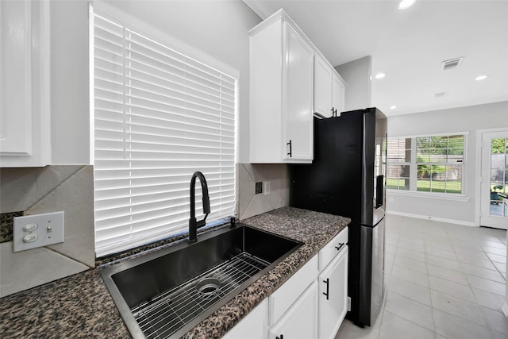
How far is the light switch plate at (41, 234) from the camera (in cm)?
68.8
